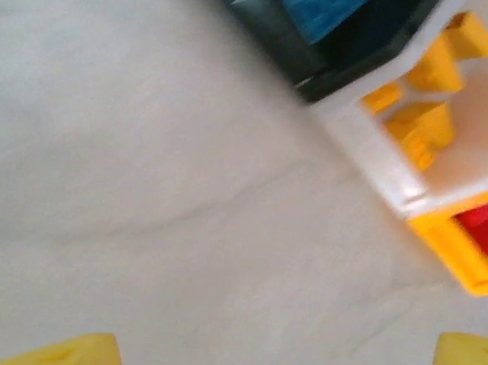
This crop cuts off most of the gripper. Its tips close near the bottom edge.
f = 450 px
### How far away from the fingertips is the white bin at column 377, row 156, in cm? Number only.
22.6

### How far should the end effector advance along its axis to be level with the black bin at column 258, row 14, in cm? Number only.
19.5

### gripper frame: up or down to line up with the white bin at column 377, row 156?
down

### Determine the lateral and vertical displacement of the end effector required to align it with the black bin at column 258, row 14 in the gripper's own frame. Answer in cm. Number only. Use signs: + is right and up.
-0.8, 5.0

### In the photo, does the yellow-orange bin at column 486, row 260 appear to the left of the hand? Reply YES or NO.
NO

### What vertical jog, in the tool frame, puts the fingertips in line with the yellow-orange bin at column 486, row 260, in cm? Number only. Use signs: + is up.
-14.7

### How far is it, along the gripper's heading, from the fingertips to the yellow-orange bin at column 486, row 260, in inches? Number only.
9.5

